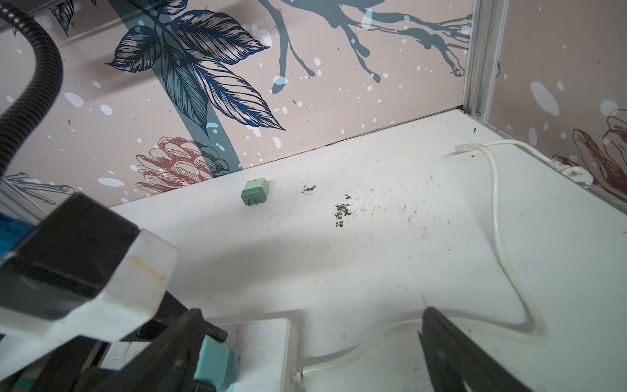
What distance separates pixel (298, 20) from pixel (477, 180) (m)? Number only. 0.408
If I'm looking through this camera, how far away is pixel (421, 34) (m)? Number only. 0.433
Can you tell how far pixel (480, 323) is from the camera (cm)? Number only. 19.1
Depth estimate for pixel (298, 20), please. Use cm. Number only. 42.2
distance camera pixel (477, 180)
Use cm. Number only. 30.9
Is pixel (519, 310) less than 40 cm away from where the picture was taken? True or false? True.
